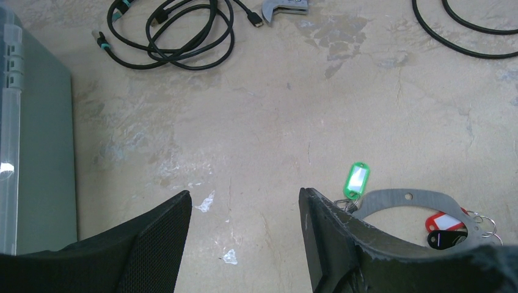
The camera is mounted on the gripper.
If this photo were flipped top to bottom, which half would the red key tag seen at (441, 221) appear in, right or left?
right

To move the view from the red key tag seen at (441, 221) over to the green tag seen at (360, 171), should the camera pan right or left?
left

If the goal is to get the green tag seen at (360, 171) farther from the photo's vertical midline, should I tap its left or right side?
left

